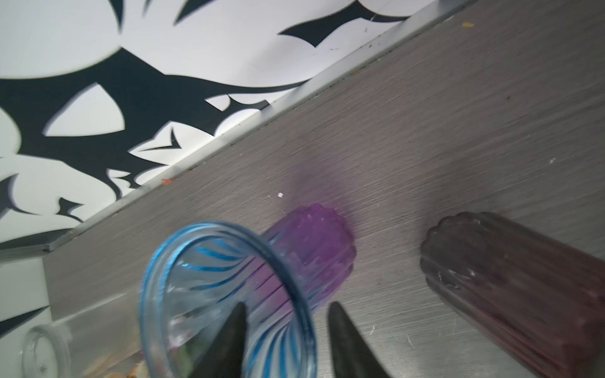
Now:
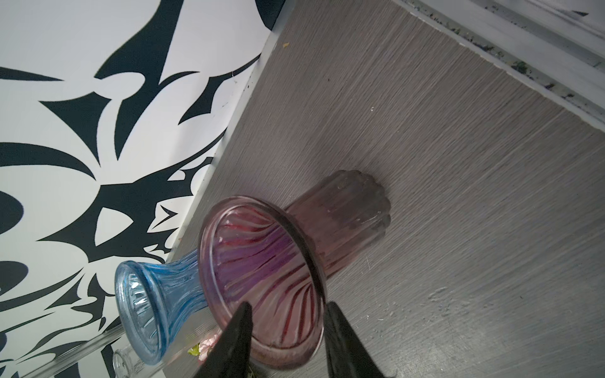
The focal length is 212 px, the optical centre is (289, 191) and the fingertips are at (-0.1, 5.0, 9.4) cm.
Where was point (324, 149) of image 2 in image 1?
[459, 173]
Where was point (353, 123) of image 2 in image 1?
[517, 164]
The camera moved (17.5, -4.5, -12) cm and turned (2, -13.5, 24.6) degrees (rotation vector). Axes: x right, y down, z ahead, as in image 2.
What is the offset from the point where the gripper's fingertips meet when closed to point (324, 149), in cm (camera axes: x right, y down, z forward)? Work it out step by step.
Match in image 1: (459, 173)
Lens distortion: small
With the camera's turn undone = (459, 173) rotated by (-2, 13.5, -24.6) degrees = (528, 78)
Parallax in x = 528 - 324 = 204 px
Pixels from centre = 528 - 289 = 239 px
Depth = (focal length * move right - pixels from centre * move ahead) / parallax = (212 * 17.5 - 239 * (-12)) / 204 = (3710 - (-2868)) / 204 = 6578 / 204 = 32.2 cm
Right of the camera ≈ 5.2 cm
Down from the camera ≈ -6.0 cm
From the fingertips = (right, down, depth) - fingertips = (5.2, -6.0, 32.2) - (-0.1, 5.0, 9.4) = (5.3, -11.0, 22.8) cm
Is that point where the fingertips would close? no
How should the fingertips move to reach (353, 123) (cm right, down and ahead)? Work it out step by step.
Match in image 1: (517, 164)
Lens distortion: small
With the camera's turn undone = (517, 164) rotated by (-2, 13.5, -24.6) degrees = (610, 27)
Parallax in x = 610 - 353 = 257 px
Pixels from centre = 610 - 289 = 321 px
Depth = (focal length * move right - pixels from centre * move ahead) / parallax = (212 * 17.5 - 321 * (-12)) / 257 = (3710 - (-3852)) / 257 = 7562 / 257 = 29.4 cm
Right of the camera ≈ 8.9 cm
Down from the camera ≈ -8.8 cm
From the fingertips = (right, down, depth) - fingertips = (8.9, -8.8, 29.4) - (-0.1, 5.0, 9.4) = (9.0, -13.8, 20.0) cm
Is that point where the fingertips would close? no
